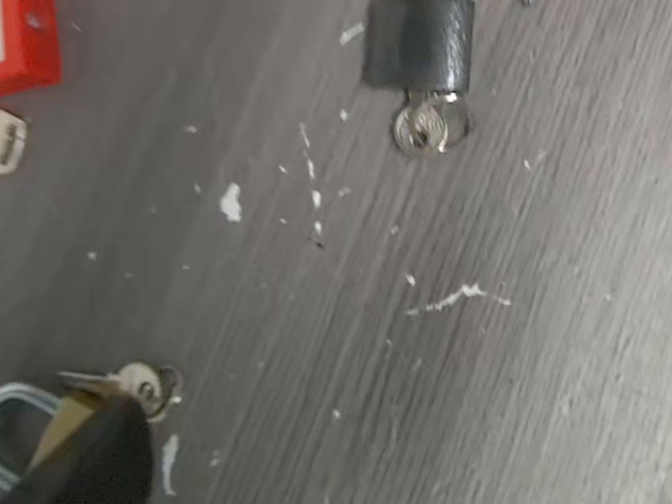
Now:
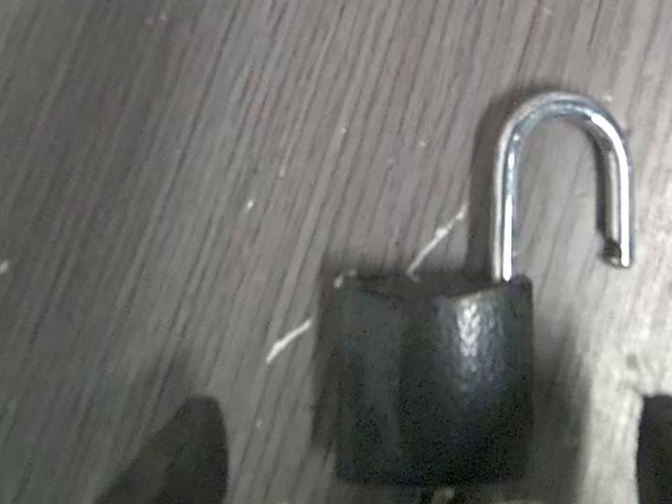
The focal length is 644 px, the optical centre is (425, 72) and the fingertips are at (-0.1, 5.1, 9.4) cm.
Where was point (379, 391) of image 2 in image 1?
[391, 41]
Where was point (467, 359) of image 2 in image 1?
[438, 30]
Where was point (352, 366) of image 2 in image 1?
[380, 30]
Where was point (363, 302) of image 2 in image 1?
[386, 1]
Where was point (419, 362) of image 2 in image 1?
[412, 28]
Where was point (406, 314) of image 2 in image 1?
[407, 6]
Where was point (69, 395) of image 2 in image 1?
[244, 52]
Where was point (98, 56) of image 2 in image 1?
out of view
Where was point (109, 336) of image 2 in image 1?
[263, 26]
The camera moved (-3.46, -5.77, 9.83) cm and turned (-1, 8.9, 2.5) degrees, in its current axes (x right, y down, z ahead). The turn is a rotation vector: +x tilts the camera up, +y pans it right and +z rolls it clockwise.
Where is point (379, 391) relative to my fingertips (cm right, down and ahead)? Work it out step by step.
In image 1: (391, 41)
Lens distortion: small
Without the rotation = (391, 41) rotated by (1, -8.9, -2.5) degrees = (287, 33)
Parallax in y = 33 - 391 = -358 px
Pixels from centre = 33 - 72 = -39 px
Depth = (focal length * move down - pixels from centre * move ahead) / parallax = (644 * (-5.77) - (-39) * 9.83) / (-358) = (-3715.88 - (-383.37)) / (-358) = -3332.51 / (-358) = 9.3 cm
Right of the camera ≈ -0.7 cm
Down from the camera ≈ 4.3 cm
Offset = (right, down, depth) - fingertips = (-0.7, 4.3, 9.3) - (-0.1, 5.1, 9.4) = (-0.6, -0.8, -0.1) cm
Between the fingers? yes
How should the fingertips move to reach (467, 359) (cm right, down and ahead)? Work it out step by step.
In image 1: (438, 30)
Lens distortion: small
Without the rotation = (438, 30) rotated by (1, -8.9, -2.5) degrees = (335, 20)
Parallax in y = 20 - 359 = -339 px
Pixels from centre = 20 - 72 = -52 px
Depth = (focal length * move down - pixels from centre * move ahead) / parallax = (644 * (-5.77) - (-52) * 9.83) / (-339) = (-3715.88 - (-511.16)) / (-339) = -3204.72 / (-339) = 9.5 cm
Right of the camera ≈ 0.6 cm
Down from the camera ≈ 4.0 cm
Offset = (right, down, depth) - fingertips = (0.6, 4.0, 9.5) - (-0.1, 5.1, 9.4) = (0.7, -1.1, 0.1) cm
Between the fingers? maybe
